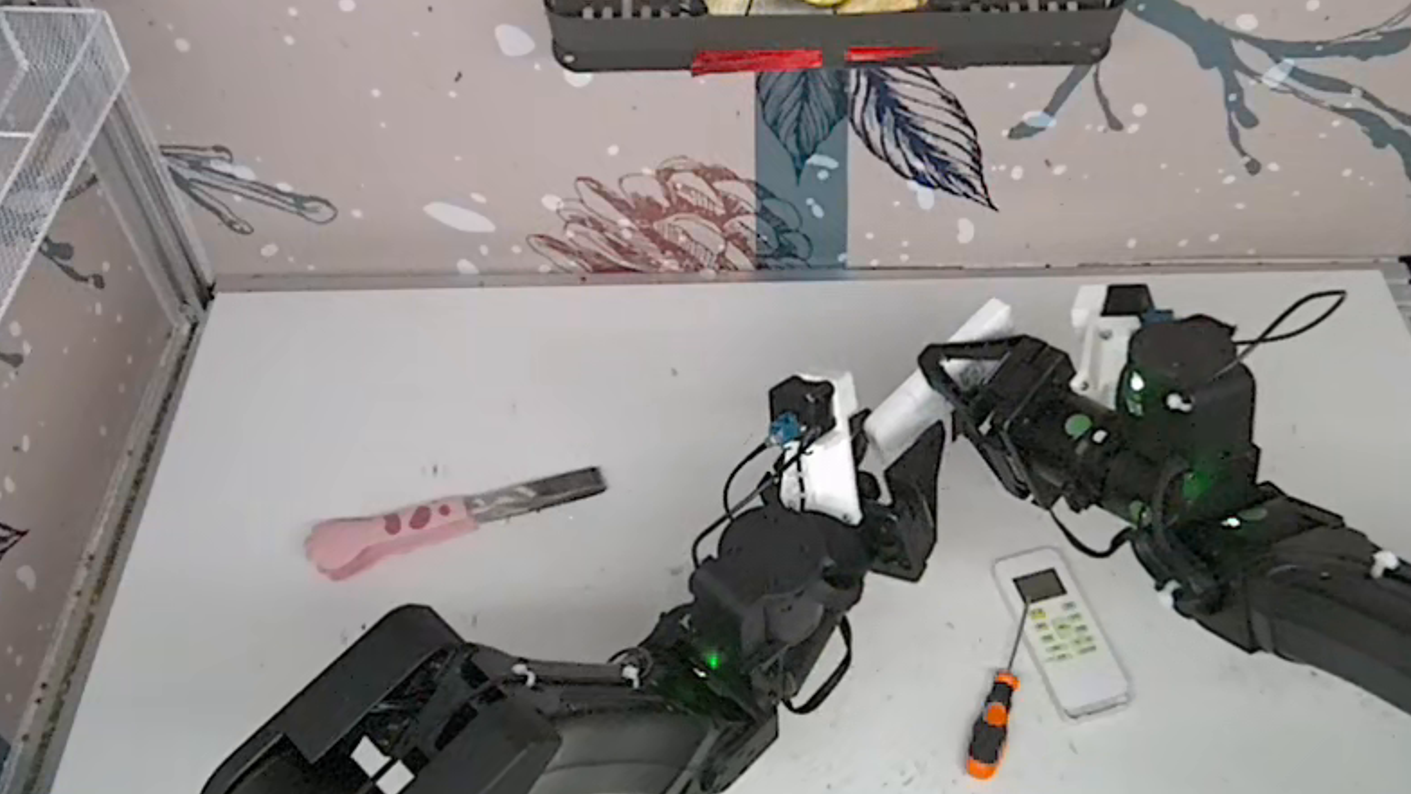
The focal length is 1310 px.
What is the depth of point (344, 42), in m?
1.093
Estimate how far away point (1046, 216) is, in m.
1.234
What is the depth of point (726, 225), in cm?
124.9
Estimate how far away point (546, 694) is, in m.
0.572
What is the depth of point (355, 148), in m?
1.180
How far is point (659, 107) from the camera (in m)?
1.155
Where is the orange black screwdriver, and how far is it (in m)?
(985, 746), 0.917 m
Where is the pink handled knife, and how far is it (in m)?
(364, 539), 1.023 m
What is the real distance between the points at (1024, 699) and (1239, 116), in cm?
56.0
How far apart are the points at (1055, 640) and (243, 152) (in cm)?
81.7
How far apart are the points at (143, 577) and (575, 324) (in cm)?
43.8
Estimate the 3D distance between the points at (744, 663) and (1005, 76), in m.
0.639
